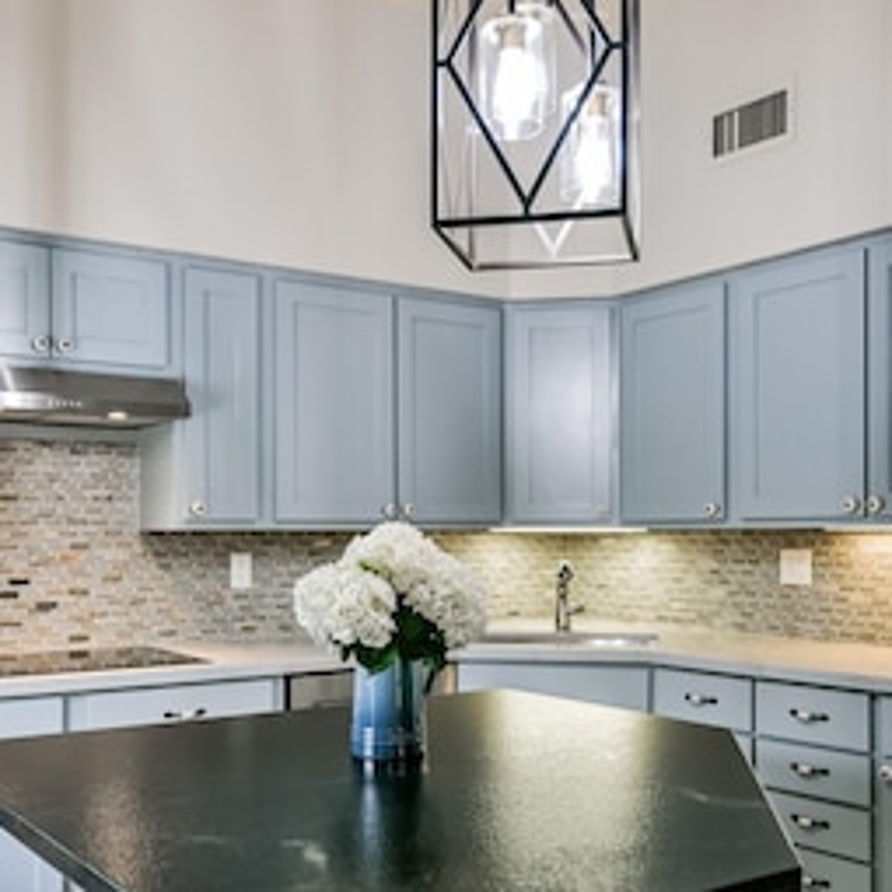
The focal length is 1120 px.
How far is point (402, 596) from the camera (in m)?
1.747
